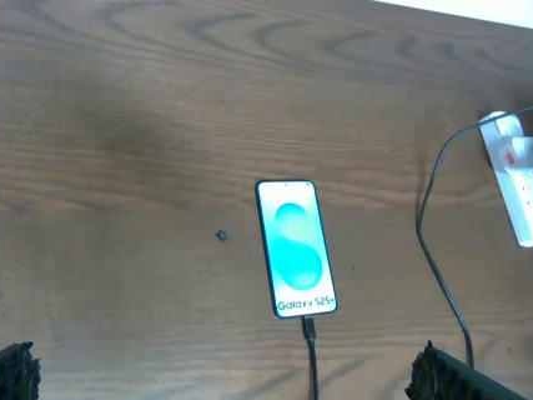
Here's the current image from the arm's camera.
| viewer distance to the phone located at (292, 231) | 47.1cm |
